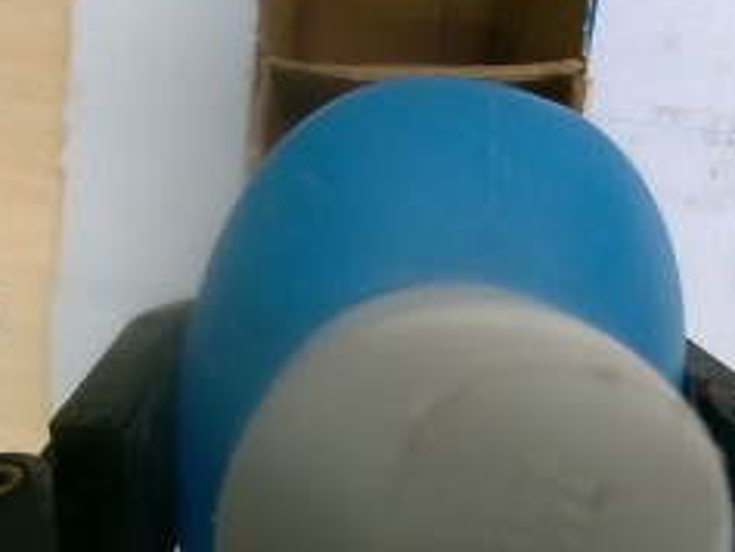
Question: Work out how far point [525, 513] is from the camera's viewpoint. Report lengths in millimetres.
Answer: 57

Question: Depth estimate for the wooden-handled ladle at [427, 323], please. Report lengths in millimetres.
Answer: Not in the image

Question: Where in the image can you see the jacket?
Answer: Not visible

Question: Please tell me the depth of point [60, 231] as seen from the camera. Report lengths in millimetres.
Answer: 390

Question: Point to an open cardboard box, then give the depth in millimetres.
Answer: [426, 10], 360 millimetres

